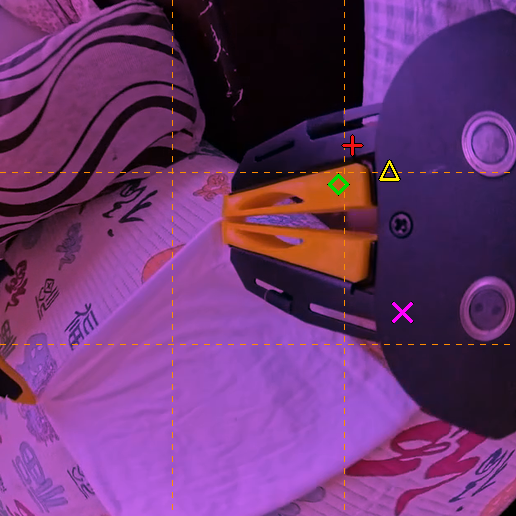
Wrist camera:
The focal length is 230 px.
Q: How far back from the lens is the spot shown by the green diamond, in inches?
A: Estimated at 2.7 inches.
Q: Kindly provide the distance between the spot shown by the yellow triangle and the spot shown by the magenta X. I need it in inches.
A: approx 1.4 inches
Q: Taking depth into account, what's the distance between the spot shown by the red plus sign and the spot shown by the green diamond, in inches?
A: Estimated: 0.5 inches.
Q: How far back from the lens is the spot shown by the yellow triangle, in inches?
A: 2.0 inches, roughly.
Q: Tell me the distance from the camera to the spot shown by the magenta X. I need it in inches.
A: Depth: 2.1 inches.
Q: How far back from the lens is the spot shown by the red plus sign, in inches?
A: Roughly 2.4 inches from the viewpoint.
